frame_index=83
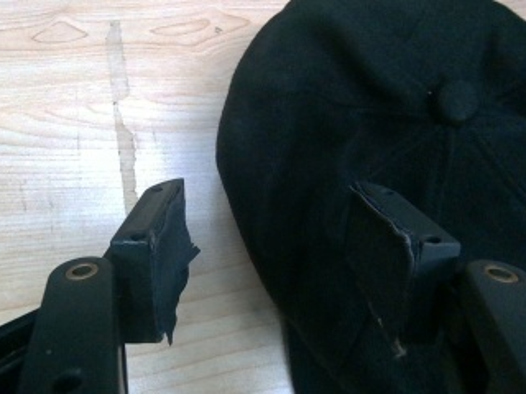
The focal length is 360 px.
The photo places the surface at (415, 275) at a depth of 76 millimeters.
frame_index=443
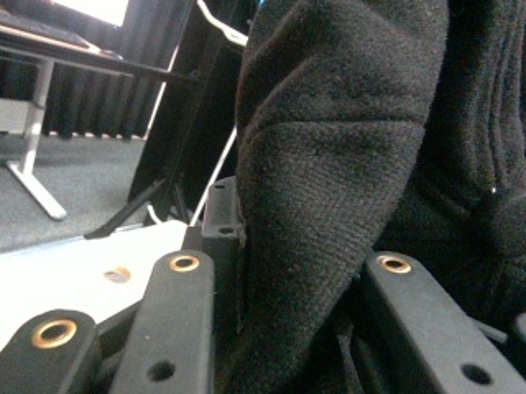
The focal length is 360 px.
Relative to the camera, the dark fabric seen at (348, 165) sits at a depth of 74 millimeters.
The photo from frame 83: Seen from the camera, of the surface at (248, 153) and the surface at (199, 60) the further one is the surface at (199, 60).
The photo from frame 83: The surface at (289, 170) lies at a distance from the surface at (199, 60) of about 99 millimeters.
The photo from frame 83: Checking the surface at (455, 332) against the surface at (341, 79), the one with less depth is the surface at (455, 332).
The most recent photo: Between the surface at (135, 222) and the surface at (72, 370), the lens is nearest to the surface at (72, 370).
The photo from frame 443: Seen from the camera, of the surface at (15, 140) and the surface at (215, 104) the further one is the surface at (15, 140).
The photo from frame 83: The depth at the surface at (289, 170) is 166 millimeters.
